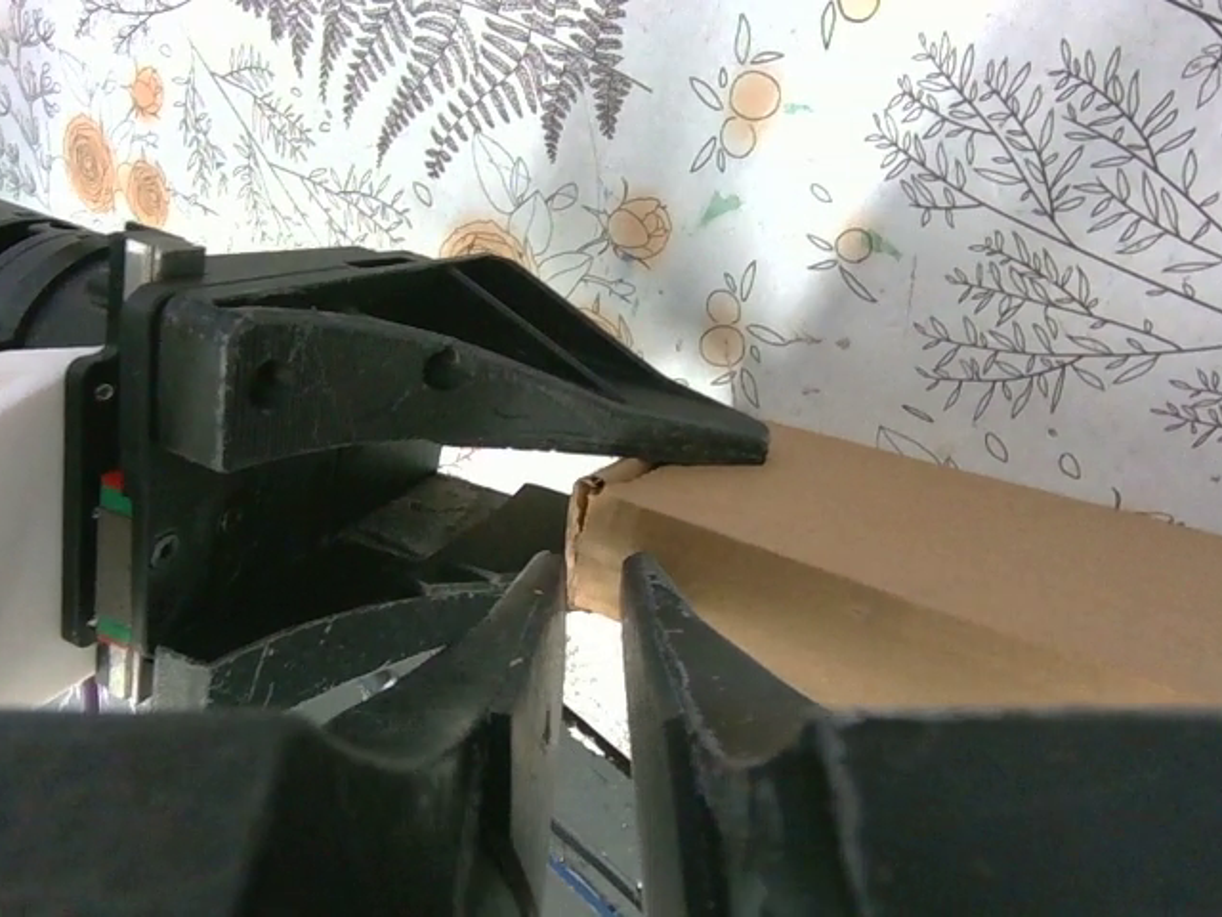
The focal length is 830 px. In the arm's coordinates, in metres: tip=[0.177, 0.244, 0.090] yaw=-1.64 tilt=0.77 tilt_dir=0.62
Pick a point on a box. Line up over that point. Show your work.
Box: at (919, 583)
Spot straight below the gripper: (607, 560)
Error right in the picture ~ 0.053 m
Error up in the picture ~ 0.003 m
Picture right, in the arm's axes = (cos(yaw), sin(yaw)) = (cos(-1.64), sin(-1.64)) = (-0.069, -0.998)
Picture up, in the arm's axes = (-sin(yaw), cos(yaw)) = (0.998, -0.069)
Move = error right * picture right + error up * picture up = 0.053 * (-0.069, -0.998) + 0.003 * (0.998, -0.069) = (-0.001, -0.053) m
New position = tip + move = (0.177, 0.244) + (-0.001, -0.053) = (0.176, 0.191) m
Length of the move = sqrt((-0.001)**2 + (-0.053)**2) = 0.053 m
Lined up to begin with (within 0.02 m)? 0.053 >= 0.02, so no
